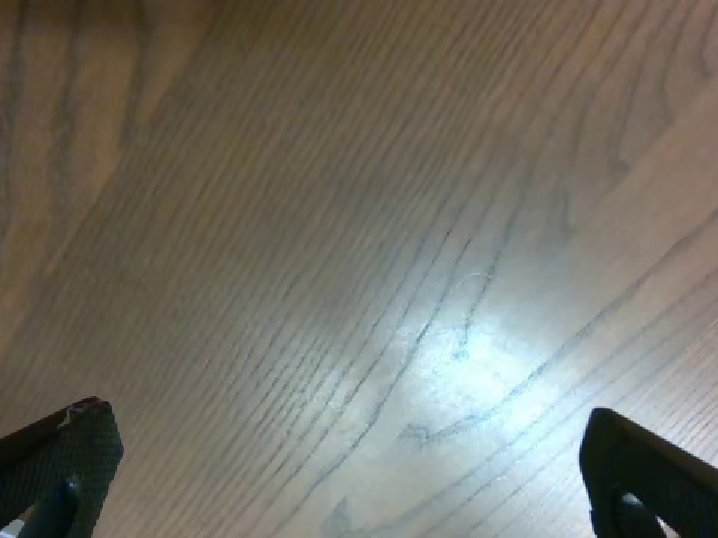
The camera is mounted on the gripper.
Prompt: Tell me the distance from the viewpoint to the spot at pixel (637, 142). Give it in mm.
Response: Along the camera's viewing axis, the spot at pixel (637, 142) is 214 mm out.

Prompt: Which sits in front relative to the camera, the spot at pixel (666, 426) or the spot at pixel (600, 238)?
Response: Comparing the spot at pixel (666, 426) with the spot at pixel (600, 238), the nearer to the camera is the spot at pixel (600, 238).

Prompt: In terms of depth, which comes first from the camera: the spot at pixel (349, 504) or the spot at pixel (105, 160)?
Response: Measured from the camera, the closer of the spot at pixel (349, 504) and the spot at pixel (105, 160) is the spot at pixel (105, 160).

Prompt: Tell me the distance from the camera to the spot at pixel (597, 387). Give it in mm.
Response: The spot at pixel (597, 387) has a depth from the camera of 253 mm.

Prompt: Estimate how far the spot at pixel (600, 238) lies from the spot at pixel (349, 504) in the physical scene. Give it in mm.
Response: distance from the spot at pixel (349, 504) to the spot at pixel (600, 238) is roughly 184 mm

